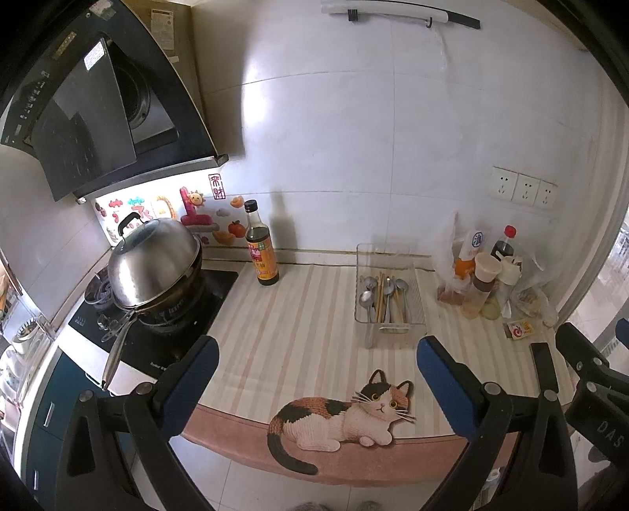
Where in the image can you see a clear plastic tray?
[418,283]

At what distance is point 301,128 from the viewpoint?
47.6 cm

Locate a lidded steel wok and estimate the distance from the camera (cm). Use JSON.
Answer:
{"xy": [153, 263], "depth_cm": 45.0}

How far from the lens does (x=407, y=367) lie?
1.463ft

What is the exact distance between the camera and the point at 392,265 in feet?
2.207

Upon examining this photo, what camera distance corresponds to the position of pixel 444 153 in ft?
1.475

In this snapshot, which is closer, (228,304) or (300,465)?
(300,465)

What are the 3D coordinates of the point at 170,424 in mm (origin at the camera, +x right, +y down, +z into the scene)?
(-52, 57, 61)

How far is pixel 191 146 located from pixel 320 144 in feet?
0.961

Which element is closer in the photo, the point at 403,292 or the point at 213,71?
the point at 213,71

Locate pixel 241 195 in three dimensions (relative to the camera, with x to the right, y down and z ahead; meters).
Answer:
(-0.202, -0.194, 0.618)

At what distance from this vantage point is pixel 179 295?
1.639ft

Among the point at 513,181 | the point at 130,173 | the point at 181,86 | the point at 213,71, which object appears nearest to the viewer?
the point at 181,86

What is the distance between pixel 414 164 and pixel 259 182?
0.384 metres

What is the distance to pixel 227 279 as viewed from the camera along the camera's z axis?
27.12 inches

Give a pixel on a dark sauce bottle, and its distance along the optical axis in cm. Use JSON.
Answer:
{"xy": [261, 251], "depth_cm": 59.0}

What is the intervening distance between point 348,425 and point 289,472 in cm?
14.2

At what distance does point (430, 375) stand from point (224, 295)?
630mm

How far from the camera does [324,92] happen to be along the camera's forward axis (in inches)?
16.19

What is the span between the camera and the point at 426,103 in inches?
15.08
